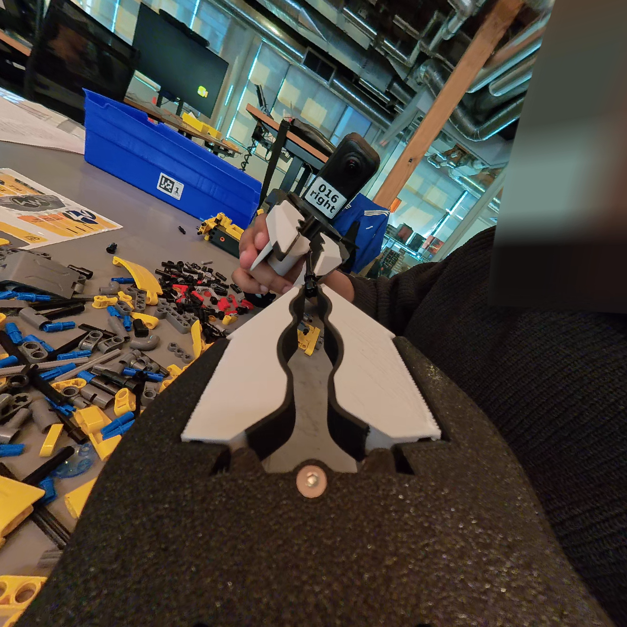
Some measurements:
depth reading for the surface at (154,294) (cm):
24.5
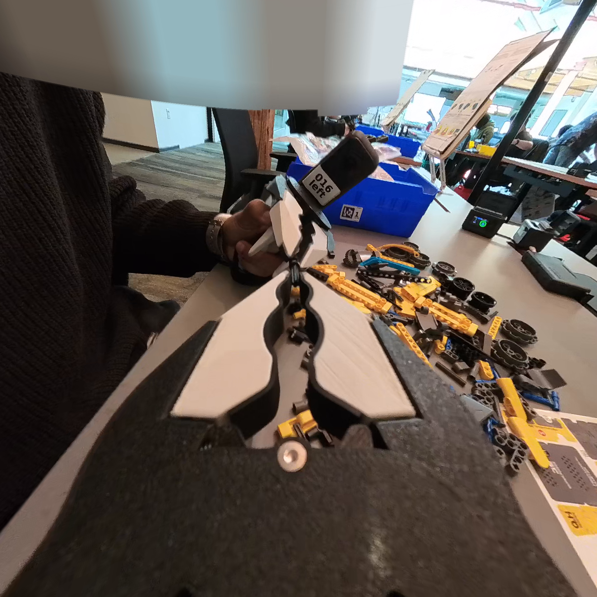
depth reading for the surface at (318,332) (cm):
9.7
